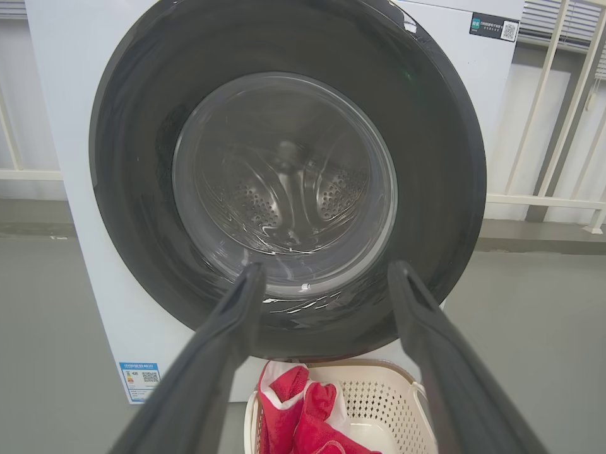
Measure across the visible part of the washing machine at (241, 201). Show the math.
Physical span ≈ 54.0 cm
Endpoints: (69, 201), (483, 201)
Span in the image = 483 - 69 = 414 px
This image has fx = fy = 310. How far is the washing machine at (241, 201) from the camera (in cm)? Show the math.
Depth = focal length * physical span / span in the image = 310 * 54.0 / 414 = 40.4 cm
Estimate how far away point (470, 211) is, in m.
0.350
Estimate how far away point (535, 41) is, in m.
1.202
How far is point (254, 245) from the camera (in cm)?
49.5
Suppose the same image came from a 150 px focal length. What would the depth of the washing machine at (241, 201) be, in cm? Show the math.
Depth = focal length * physical span / span in the image = 150 * 54.0 / 414 = 19.6 cm
